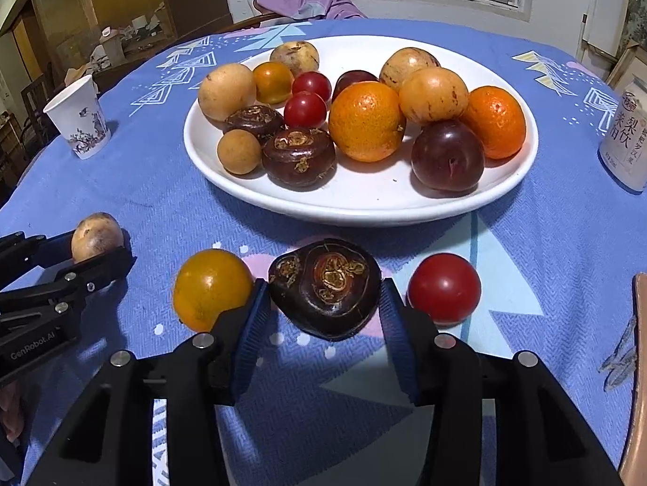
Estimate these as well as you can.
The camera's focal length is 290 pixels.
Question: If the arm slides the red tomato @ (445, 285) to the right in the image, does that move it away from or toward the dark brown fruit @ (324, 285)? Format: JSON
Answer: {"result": "away from"}

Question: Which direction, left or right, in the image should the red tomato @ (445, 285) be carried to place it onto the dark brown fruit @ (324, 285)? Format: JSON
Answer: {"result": "left"}

